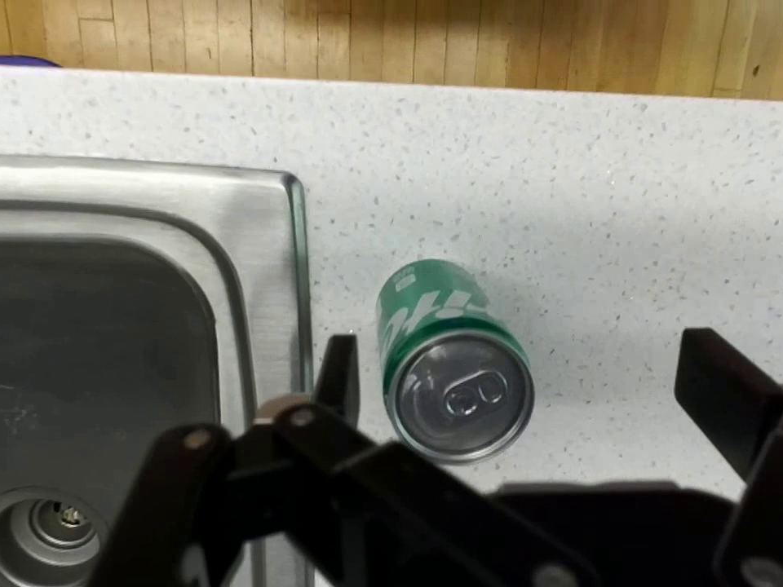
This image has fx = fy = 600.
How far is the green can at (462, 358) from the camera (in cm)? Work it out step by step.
True size ≈ 5.2 cm
Endpoints: (382, 368), (523, 352)
Apparent size = sqrt((523 - 382)^2 + (368 - 352)^2) = 142 px
Distance from the camera = focal length * true size / apparent size = 600 * 5.2 / 142 = 22.0 cm
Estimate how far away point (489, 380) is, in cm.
21.9
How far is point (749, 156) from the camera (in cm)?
30.7
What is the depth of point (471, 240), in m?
0.307
